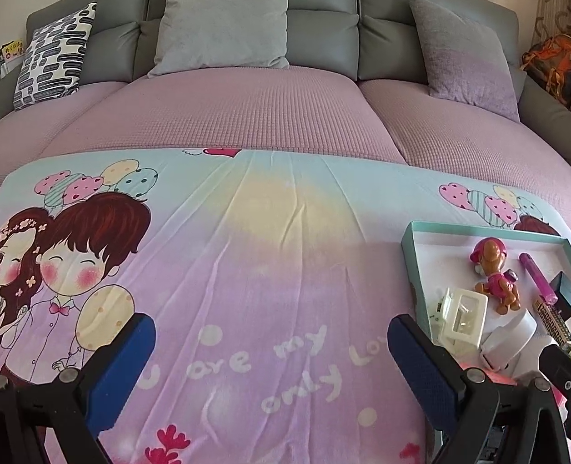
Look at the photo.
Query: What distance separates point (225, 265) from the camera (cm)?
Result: 24.2 cm.
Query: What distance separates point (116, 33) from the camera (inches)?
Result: It's 27.5 in away.
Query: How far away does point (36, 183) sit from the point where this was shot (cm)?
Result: Approximately 30.4 cm.
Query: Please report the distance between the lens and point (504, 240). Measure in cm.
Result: Depth: 25.6 cm.
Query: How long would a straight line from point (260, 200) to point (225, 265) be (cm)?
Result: Roughly 9.0 cm.
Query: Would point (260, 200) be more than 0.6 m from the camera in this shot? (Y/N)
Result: N
